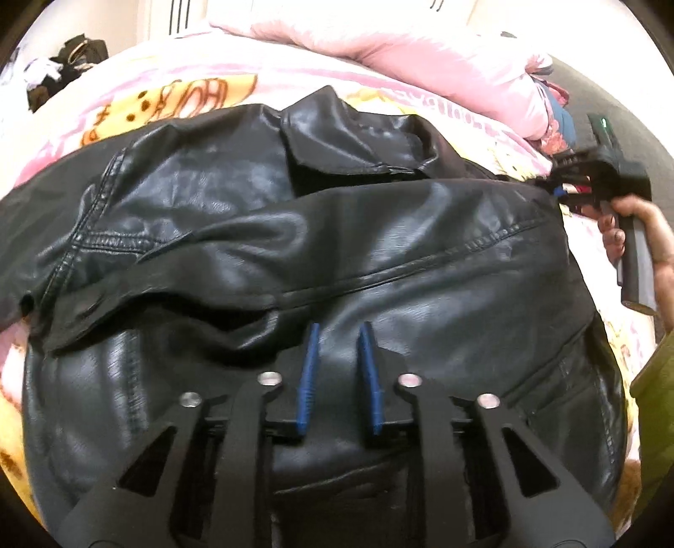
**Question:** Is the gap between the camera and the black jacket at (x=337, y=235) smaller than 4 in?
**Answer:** no

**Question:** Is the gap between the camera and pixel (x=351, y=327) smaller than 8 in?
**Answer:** yes

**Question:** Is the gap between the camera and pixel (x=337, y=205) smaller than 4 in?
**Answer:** no

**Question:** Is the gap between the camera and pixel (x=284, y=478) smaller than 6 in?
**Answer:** yes

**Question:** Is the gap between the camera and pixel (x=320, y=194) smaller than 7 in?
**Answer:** yes

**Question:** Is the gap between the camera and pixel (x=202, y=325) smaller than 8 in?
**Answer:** yes

